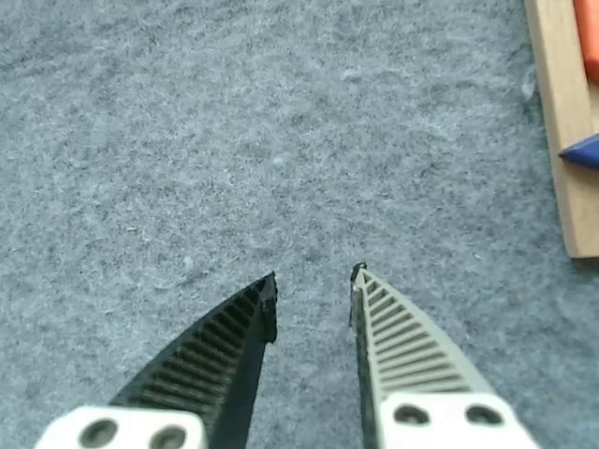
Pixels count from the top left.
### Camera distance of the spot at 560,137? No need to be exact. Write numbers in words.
Twelve centimetres

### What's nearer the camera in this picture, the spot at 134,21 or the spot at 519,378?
The spot at 519,378

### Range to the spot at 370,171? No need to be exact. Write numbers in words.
Fourteen centimetres

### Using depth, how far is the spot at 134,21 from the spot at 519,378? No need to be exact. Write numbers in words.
Nineteen centimetres

